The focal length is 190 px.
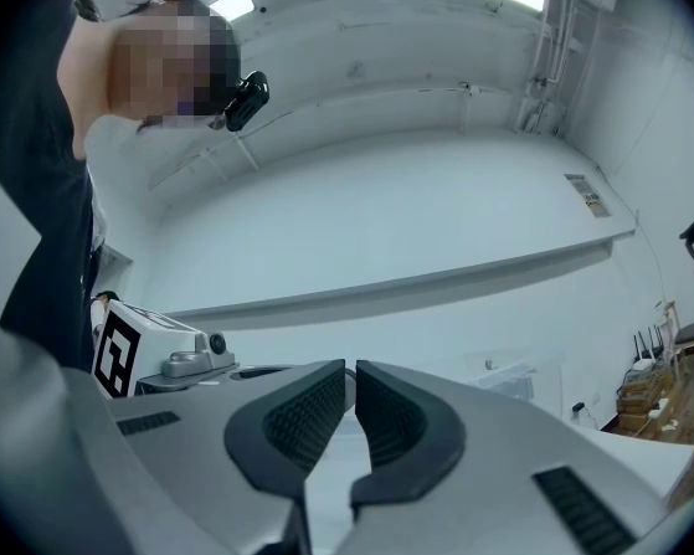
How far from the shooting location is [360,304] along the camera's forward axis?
1.191 metres

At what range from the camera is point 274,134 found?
5.098 feet

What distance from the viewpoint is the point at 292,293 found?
3.768 ft

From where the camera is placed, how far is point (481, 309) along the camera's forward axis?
1007 mm

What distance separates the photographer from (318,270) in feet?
3.851

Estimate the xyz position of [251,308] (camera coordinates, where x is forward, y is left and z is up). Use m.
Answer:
(1.313, 0.713, -0.236)

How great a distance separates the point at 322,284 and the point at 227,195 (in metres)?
1.658

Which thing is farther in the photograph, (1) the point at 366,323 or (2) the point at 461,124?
(2) the point at 461,124

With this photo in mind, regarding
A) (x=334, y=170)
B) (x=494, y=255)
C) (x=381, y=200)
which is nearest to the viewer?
(x=494, y=255)

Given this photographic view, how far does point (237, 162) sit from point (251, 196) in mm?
572

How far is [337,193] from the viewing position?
141.6 cm

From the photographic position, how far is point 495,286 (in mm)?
1036

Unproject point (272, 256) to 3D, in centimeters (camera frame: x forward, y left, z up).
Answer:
(129.9, 53.8, 15.0)

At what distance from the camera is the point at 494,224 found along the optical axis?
104.0cm

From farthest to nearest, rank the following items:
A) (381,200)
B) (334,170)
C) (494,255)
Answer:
1. (334,170)
2. (381,200)
3. (494,255)

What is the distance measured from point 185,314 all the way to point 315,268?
131.8 centimetres

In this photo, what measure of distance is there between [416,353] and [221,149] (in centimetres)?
255.6

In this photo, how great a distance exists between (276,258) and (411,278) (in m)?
0.918

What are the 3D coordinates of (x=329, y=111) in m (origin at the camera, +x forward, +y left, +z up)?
(1.409, 0.172, 1.573)

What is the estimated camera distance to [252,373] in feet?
0.470

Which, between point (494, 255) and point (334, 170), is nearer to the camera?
point (494, 255)

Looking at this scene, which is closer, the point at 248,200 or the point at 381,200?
the point at 381,200

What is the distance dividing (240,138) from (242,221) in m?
0.899
